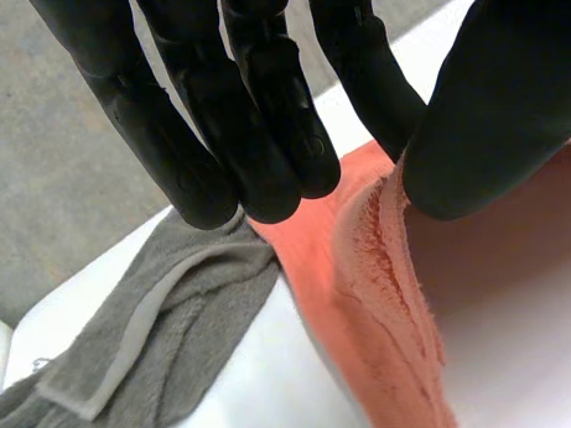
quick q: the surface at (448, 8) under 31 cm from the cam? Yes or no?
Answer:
no
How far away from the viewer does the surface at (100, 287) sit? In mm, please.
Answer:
603
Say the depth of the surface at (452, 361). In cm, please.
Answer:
25.6
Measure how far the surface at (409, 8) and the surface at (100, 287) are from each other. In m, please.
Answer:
0.600
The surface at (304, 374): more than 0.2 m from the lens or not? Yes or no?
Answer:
yes
